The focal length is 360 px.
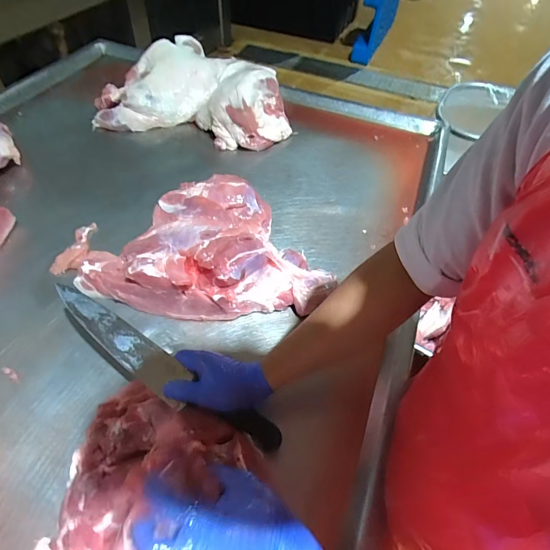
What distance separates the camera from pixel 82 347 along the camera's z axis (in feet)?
1.82

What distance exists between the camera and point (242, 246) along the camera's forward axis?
0.58 meters

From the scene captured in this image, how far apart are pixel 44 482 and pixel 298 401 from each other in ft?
1.10

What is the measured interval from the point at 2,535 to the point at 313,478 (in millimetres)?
373

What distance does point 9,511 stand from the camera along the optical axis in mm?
427

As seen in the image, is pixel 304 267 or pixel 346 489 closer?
pixel 346 489

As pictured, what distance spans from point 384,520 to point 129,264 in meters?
0.49

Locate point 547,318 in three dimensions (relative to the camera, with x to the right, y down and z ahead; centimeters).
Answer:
(14.2, 2.3, 18.8)

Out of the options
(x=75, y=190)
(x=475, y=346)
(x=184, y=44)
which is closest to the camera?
(x=475, y=346)

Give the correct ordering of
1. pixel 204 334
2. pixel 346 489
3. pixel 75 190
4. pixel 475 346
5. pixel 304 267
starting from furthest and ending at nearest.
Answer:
1. pixel 75 190
2. pixel 304 267
3. pixel 204 334
4. pixel 346 489
5. pixel 475 346

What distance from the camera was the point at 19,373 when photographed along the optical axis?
1.722 feet

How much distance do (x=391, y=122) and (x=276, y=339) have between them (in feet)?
2.40

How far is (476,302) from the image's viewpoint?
262mm

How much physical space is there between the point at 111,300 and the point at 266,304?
26.0 centimetres

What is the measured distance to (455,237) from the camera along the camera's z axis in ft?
1.06

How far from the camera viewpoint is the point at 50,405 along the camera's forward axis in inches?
19.80

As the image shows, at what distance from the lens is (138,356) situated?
477 mm

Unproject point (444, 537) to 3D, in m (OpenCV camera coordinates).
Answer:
(0.123, 0.191, 0.262)

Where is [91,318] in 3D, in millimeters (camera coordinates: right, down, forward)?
(-249, 58, 490)

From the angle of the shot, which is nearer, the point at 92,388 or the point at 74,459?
the point at 74,459

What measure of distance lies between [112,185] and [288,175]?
0.38 metres

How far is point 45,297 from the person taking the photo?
60.8 centimetres

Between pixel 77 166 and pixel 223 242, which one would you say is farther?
pixel 77 166
